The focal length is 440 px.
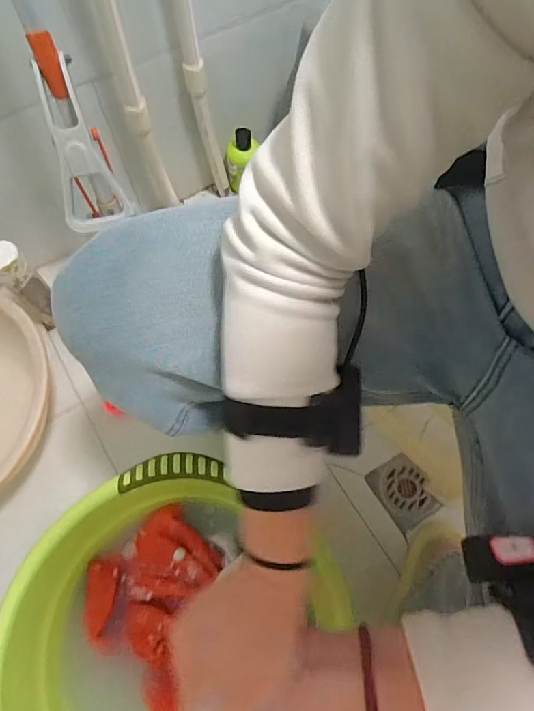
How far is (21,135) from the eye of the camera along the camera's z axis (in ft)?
2.154

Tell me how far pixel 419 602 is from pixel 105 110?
0.839m

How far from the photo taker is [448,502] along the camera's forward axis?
70.7 centimetres

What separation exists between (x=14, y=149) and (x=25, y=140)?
26 mm

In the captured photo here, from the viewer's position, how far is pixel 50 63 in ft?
1.564

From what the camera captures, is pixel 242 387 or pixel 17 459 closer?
pixel 242 387

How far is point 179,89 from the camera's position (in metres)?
0.744

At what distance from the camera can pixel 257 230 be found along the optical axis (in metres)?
0.254

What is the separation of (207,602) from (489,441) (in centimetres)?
25.3

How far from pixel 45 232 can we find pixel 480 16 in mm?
839

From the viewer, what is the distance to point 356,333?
340mm

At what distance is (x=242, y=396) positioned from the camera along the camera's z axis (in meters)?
0.281

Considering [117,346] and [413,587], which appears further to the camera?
[413,587]

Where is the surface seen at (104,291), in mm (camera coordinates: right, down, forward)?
(-111, -44, 300)

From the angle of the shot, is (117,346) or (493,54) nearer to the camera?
(493,54)

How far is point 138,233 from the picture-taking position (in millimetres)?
318

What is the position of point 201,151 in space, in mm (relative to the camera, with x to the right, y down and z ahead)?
(-132, -409, 884)

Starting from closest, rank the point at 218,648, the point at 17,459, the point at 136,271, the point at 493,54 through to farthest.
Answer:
the point at 493,54, the point at 218,648, the point at 136,271, the point at 17,459

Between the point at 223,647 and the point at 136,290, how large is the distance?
23.1 centimetres

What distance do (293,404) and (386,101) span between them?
0.169 meters

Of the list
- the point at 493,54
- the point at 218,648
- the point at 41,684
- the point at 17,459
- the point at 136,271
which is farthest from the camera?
the point at 17,459

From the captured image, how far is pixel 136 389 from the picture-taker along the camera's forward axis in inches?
13.21

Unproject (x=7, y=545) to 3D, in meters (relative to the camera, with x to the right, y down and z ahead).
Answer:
(-0.417, 0.306, 0.708)
